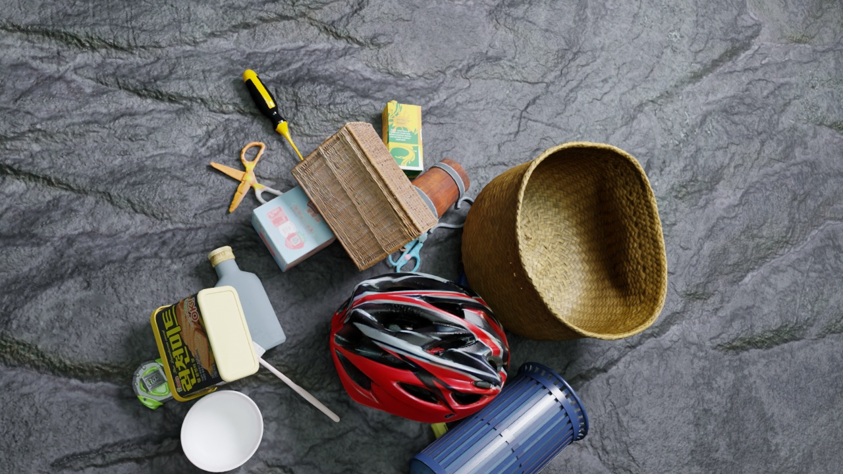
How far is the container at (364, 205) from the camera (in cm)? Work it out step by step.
Edge pixels: (325, 139), (400, 248)
Physical size across the view ≈ 19.2 cm
Apparent size = √((400 - 325)² + (248 - 139)²) = 132 px
Focal length ≈ 600 px
Distance from the camera = focal length × physical size / apparent size = 600 × 19.2 / 132 = 87.3 cm
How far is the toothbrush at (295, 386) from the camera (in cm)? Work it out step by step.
Edge pixels: (253, 346), (337, 422)
Physical size across the view ≈ 16.1 cm
Apparent size = √((337 - 253)² + (422 - 346)²) = 113 px
Distance from the camera = focal length × physical size / apparent size = 600 × 16.1 / 113 = 85.5 cm
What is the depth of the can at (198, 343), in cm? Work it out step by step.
Edge pixels: (182, 299), (212, 391)
Physical size across the view ≈ 12.9 cm
Apparent size = √((212 - 182)² + (391 - 299)²) = 97 px
Distance from the camera = focal length × physical size / apparent size = 600 × 12.9 / 97 = 79.8 cm
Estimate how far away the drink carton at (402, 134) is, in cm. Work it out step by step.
Edge pixels: (406, 104), (410, 178)
Physical size across the view ≈ 12.5 cm
Apparent size = √((410 - 406)² + (178 - 104)²) = 74 px
Distance from the camera = focal length × physical size / apparent size = 600 × 12.5 / 74 = 101.4 cm
